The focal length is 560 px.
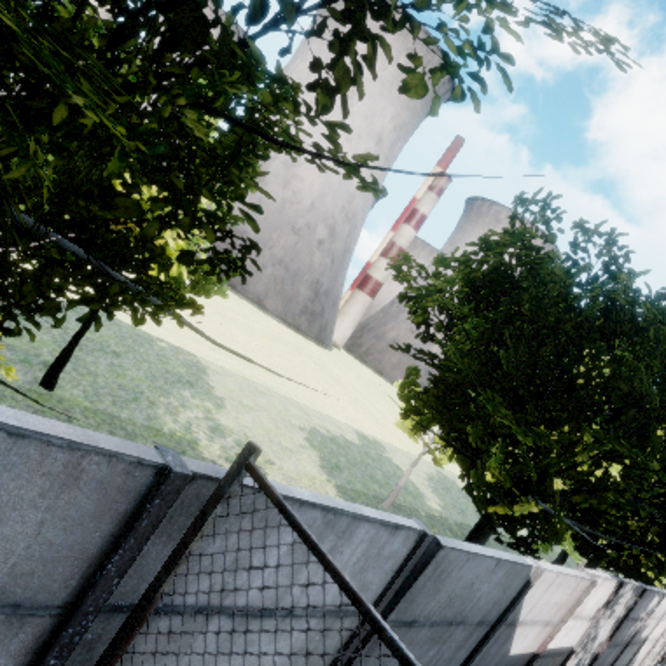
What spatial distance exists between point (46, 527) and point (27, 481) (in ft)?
1.00

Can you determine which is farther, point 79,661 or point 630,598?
point 630,598

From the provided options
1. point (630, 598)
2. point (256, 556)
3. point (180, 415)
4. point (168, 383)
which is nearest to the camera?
point (256, 556)

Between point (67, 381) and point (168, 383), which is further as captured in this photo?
point (168, 383)

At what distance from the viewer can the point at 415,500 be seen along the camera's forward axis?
25.4 metres

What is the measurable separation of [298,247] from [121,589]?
2914 inches

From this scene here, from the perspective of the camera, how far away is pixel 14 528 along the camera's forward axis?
2.59 meters

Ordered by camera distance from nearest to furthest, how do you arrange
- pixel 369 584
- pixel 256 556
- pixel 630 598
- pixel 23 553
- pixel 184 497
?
pixel 23 553, pixel 184 497, pixel 256 556, pixel 369 584, pixel 630 598

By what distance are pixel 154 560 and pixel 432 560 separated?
9.12 ft

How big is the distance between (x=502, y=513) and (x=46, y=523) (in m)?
10.8

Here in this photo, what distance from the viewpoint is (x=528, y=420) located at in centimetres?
1087

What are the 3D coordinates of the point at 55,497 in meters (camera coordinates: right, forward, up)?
(-1.30, 2.64, -0.78)

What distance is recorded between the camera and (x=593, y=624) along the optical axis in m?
11.2

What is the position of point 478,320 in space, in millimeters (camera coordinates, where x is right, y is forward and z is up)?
(3137, 11953, 227)

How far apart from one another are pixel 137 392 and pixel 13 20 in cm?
1455

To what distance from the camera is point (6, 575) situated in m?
2.67

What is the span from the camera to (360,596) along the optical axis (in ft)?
7.65

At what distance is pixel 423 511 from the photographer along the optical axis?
24.5m

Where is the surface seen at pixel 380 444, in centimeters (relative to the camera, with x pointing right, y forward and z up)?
(292, 3381, -692)

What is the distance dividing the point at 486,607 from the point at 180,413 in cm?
1173

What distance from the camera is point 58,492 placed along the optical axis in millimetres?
2641

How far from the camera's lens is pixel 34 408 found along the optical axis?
11.3m

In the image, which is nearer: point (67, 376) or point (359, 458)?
point (67, 376)
